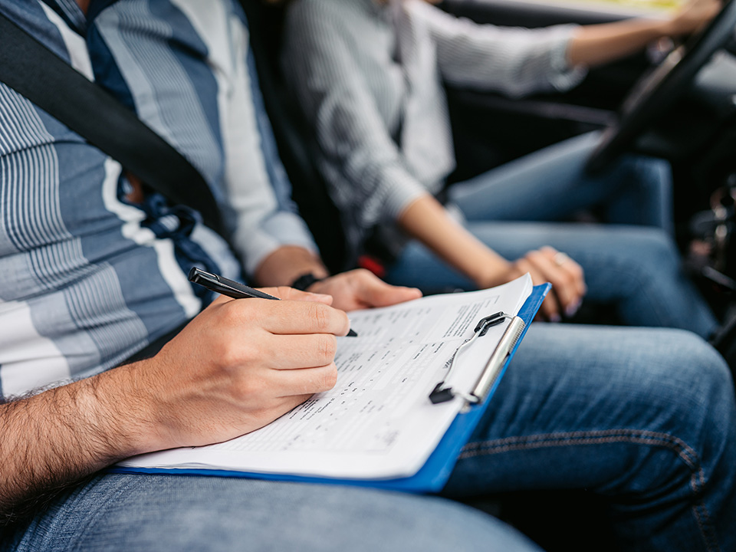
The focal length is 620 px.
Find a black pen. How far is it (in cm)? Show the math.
Pixel: (231, 288)
Edge pixels: (190, 273), (357, 334)
Apparent span = √((357 - 190)² + (334 - 273)²) = 178 px
True span ≈ 13.3 cm
Distance = focal length · true span / apparent span = 620 · 13.3 / 178 = 46.3 cm
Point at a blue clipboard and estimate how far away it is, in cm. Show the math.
Pixel: (436, 458)
Edge pixels: (108, 471), (550, 287)
Apparent span = √((550 - 108)² + (471 - 287)²) = 479 px
True span ≈ 29.3 cm
Distance = focal length · true span / apparent span = 620 · 29.3 / 479 = 37.9 cm
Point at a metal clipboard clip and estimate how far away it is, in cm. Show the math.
Pixel: (489, 366)
Edge pixels: (438, 403), (517, 316)
Apparent span = √((517 - 438)² + (403 - 316)²) = 118 px
True span ≈ 8.0 cm
Distance = focal length · true span / apparent span = 620 · 8.0 / 118 = 42.0 cm
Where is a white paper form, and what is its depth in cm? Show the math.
Pixel: (370, 395)
Edge pixels: (122, 463), (530, 291)
Apparent span = √((530 - 122)² + (463 - 291)²) = 443 px
True span ≈ 32.6 cm
Distance = focal length · true span / apparent span = 620 · 32.6 / 443 = 45.6 cm
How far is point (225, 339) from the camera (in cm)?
44.6
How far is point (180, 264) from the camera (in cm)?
66.3
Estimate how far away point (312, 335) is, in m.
0.469
